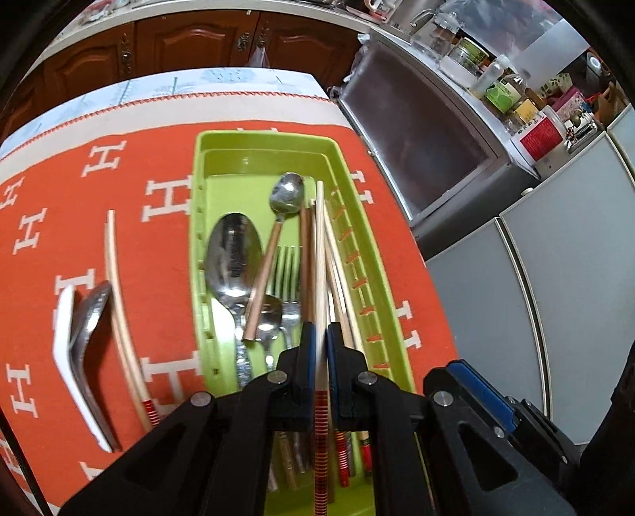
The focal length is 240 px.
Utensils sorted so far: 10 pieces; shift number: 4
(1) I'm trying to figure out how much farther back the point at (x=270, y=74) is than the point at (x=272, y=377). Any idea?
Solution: around 23.3 cm
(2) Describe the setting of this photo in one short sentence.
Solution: It is a kitchen with wooden cabinets and a cloth-covered table.
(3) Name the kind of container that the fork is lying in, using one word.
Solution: Tray
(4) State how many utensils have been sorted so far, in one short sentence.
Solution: 10 pieces have been sorted so far.
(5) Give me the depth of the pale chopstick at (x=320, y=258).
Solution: around 15.4 cm
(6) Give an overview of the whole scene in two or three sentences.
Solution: A dark gripper reaches over a green tray of spoons, a fork and chopsticks, with a long chopstick between its jaws. More utensils lie to the left of the tray on an orange cloth with a white letter pattern. Behind the table are wooden cabinets, grey appliances and a cluttered counter.
